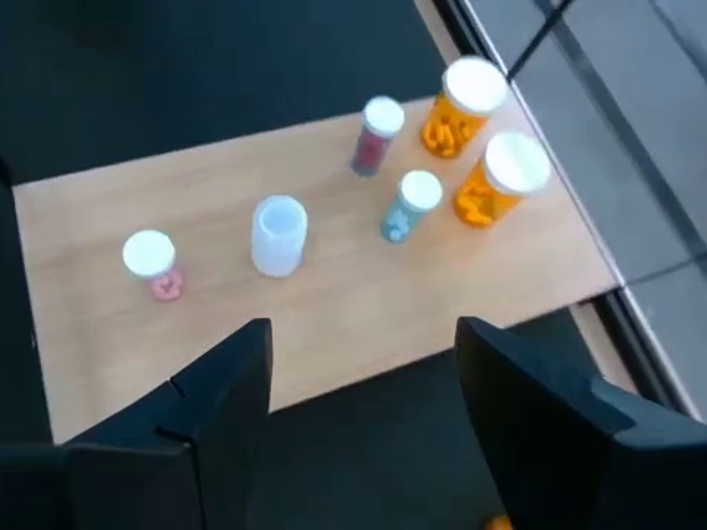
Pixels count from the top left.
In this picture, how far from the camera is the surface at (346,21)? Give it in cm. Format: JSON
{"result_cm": 47.7}
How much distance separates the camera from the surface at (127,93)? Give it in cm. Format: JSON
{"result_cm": 40.1}
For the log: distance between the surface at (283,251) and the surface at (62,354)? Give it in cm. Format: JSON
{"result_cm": 14.8}
